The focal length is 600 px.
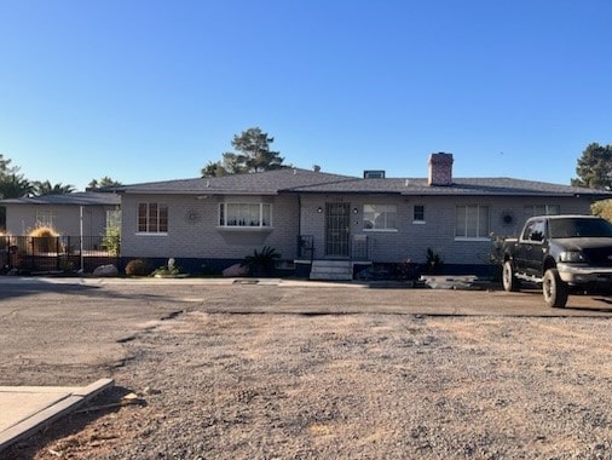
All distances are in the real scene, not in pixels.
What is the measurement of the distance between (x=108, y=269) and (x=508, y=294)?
577 inches

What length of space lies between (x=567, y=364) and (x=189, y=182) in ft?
63.6

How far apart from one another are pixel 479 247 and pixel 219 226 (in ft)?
32.2

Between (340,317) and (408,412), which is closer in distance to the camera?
(408,412)

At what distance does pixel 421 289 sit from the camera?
18.0 meters

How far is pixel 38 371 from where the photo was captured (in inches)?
275

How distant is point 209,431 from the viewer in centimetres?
484

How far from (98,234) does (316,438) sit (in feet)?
100

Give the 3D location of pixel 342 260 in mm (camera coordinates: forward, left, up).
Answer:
(21818, -1342, -1122)

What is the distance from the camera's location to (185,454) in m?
4.34

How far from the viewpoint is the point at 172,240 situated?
77.6 feet

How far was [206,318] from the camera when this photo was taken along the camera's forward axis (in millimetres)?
11494

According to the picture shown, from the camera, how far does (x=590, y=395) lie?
5862 millimetres

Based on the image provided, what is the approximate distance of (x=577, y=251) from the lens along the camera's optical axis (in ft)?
42.1

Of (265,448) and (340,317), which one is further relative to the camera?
(340,317)

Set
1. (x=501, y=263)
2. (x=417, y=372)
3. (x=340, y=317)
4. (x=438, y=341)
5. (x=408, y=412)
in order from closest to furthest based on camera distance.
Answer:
(x=408, y=412) < (x=417, y=372) < (x=438, y=341) < (x=340, y=317) < (x=501, y=263)

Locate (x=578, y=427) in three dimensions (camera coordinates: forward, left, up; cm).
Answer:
(485, -225, -163)

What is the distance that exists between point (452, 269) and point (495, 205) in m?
2.83

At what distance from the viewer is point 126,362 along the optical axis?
7452 millimetres

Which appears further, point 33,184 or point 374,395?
point 33,184

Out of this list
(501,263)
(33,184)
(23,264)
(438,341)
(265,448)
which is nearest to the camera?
(265,448)

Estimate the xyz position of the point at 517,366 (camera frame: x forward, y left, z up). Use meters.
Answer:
(7.21, -2.57, -1.66)

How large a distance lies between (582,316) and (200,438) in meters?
9.68
